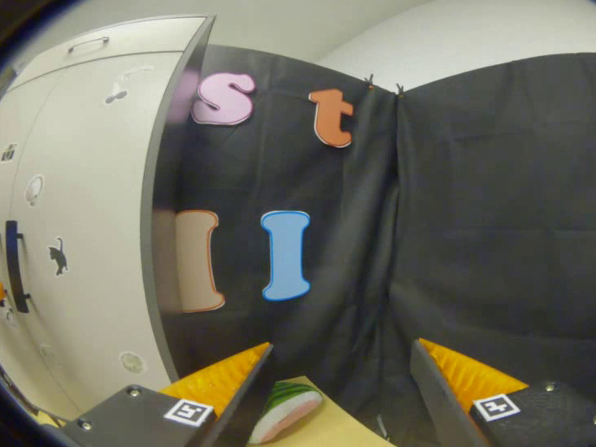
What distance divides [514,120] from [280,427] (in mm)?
1263

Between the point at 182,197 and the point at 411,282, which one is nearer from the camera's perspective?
the point at 182,197

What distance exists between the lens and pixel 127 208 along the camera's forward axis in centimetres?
57.8

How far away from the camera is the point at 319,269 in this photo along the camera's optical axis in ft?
2.839

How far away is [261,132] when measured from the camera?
0.766 m

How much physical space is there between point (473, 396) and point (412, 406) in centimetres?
116.2

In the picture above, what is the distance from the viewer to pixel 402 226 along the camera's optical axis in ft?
3.060

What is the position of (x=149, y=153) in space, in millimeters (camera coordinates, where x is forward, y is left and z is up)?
(314, 213, 113)

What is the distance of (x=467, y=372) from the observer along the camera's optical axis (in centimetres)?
8.3

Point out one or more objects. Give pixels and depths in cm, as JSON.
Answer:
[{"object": "coaster", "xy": [283, 412], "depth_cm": 50.9}]

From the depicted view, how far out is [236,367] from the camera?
0.113 m

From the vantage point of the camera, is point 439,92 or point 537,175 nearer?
point 537,175

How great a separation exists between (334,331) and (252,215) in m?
0.577

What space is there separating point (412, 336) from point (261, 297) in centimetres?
58.7

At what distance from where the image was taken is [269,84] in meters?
0.781

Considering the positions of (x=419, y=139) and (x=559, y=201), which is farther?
(x=419, y=139)

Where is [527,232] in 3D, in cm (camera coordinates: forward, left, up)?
(52.6, -64.2, -1.6)

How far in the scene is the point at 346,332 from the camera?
902 millimetres
